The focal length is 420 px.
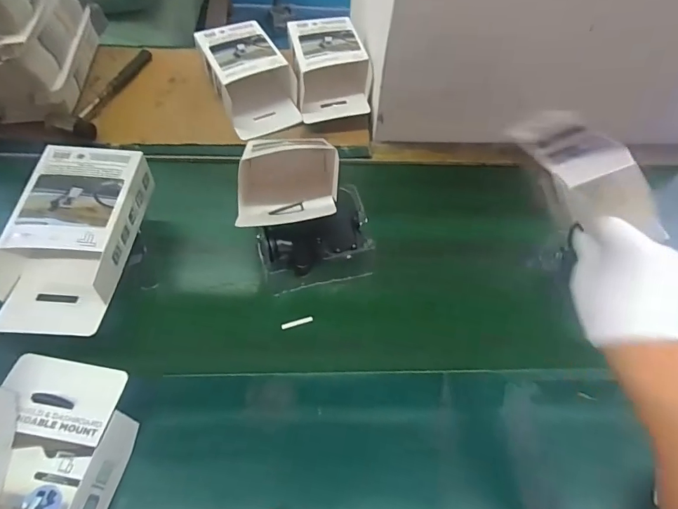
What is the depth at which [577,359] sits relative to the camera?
1.770 ft

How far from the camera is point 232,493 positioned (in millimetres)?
513

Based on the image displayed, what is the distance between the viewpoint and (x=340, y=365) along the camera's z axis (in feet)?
1.95

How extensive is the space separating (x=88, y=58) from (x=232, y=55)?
1.074 feet

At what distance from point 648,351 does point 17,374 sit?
2.102ft

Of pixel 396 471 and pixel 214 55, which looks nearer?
pixel 396 471

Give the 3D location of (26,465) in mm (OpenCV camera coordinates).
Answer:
(-321, 216, 435)

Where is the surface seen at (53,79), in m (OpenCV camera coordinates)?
(-0.510, -0.312, 0.758)

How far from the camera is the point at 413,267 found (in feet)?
2.05

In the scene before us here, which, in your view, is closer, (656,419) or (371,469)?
(656,419)

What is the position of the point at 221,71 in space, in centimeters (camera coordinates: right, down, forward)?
(-22.5, -35.0, 81.2)

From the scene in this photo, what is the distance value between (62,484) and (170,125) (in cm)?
66.3

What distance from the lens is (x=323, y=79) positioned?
832mm

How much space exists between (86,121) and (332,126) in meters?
0.46

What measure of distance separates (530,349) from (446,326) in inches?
4.42

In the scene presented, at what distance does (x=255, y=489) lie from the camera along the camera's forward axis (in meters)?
0.53

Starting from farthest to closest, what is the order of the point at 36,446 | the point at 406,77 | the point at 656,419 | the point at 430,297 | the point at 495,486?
the point at 406,77
the point at 430,297
the point at 495,486
the point at 36,446
the point at 656,419

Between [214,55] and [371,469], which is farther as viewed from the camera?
[214,55]

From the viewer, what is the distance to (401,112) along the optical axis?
32.24 inches

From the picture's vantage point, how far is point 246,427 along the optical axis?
0.54m

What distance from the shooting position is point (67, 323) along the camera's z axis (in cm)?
52.9

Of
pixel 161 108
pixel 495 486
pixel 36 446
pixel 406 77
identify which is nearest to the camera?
pixel 36 446

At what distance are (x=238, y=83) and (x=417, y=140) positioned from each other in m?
0.37
